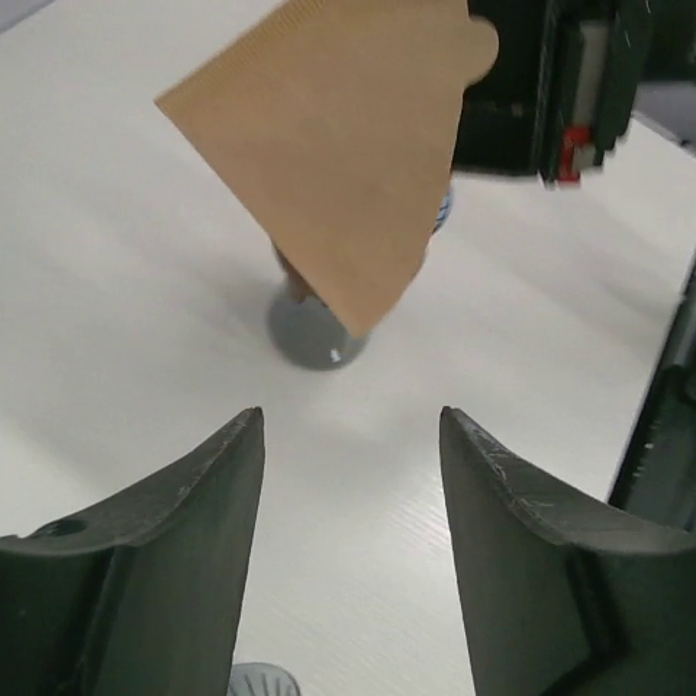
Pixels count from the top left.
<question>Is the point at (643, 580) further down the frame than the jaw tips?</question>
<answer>Yes.</answer>
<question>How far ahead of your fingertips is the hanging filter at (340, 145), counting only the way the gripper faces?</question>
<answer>Approximately 9.7 cm.</answer>
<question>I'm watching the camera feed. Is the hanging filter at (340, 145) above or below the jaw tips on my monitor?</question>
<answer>Above.</answer>
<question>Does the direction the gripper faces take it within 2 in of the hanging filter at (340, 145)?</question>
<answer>Yes.</answer>
